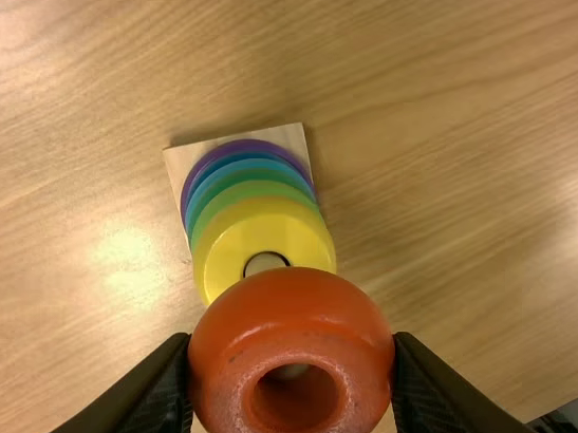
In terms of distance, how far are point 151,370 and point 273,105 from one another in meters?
0.210

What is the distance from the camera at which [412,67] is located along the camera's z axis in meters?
0.266

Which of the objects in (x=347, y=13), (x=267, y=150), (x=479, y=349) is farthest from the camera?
(x=479, y=349)

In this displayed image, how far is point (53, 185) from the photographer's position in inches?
9.87

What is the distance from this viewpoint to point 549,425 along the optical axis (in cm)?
36.1

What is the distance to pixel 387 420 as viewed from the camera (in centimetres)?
33.1

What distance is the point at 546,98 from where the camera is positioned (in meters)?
0.286

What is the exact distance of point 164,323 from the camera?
283 mm

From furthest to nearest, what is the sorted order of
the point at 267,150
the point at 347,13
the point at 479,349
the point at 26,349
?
1. the point at 479,349
2. the point at 26,349
3. the point at 347,13
4. the point at 267,150

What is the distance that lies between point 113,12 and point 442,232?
0.835 feet

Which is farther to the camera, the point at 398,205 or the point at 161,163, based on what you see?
the point at 398,205

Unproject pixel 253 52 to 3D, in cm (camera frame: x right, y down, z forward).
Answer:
(-2.2, -9.9, 25.0)

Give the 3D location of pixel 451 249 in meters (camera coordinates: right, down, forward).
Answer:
(0.120, 0.024, 0.303)

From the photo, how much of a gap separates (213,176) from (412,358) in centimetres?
13.6

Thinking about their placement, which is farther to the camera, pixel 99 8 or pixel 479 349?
pixel 479 349

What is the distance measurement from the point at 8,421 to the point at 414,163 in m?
0.333

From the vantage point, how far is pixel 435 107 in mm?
275

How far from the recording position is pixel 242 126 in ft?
0.851

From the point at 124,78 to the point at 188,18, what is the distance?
52mm

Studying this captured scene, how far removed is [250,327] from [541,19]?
302 mm

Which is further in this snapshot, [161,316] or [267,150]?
[161,316]

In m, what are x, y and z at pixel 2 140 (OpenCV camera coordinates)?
(-0.168, -0.044, 0.241)

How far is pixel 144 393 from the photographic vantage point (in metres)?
0.067
